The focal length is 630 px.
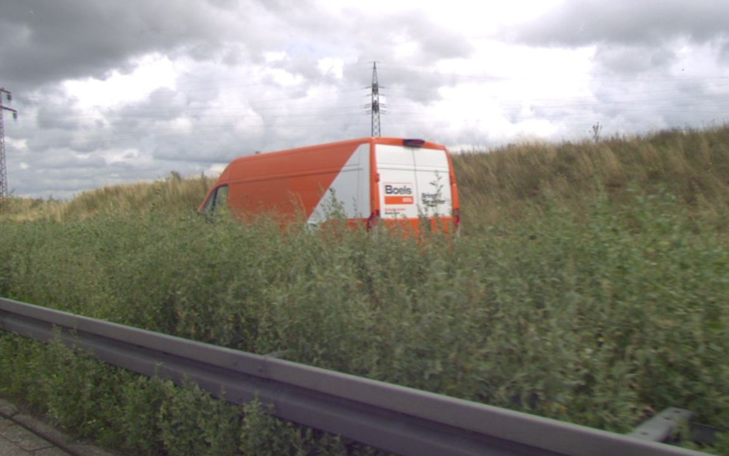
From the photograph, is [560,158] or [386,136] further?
[386,136]

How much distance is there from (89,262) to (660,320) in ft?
16.7

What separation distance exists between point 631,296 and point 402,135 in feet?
18.7

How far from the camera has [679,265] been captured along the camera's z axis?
2.90 meters

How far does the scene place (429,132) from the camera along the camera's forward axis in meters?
7.85

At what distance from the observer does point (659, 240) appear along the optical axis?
9.93 ft

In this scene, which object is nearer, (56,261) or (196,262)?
(196,262)

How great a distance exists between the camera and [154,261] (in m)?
6.57

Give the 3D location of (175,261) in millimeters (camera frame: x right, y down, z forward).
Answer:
(-1741, 297, 5953)

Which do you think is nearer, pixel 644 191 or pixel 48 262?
pixel 644 191

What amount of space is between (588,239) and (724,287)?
131cm

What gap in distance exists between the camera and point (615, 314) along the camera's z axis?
7.84 ft

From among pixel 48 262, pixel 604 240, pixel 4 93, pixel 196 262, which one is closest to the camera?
pixel 604 240

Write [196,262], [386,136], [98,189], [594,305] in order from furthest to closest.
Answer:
[98,189], [386,136], [196,262], [594,305]

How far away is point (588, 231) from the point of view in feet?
12.6

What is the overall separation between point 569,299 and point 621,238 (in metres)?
0.48

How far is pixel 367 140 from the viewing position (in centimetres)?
860

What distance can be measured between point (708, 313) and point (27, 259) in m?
5.81

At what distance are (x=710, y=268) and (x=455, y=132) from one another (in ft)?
16.3

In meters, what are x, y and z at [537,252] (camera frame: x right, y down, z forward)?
(1.00, 0.13, 3.60)

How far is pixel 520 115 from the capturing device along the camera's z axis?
6953mm

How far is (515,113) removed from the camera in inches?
270

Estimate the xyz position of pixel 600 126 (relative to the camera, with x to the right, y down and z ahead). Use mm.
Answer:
(10844, -4545, 28612)
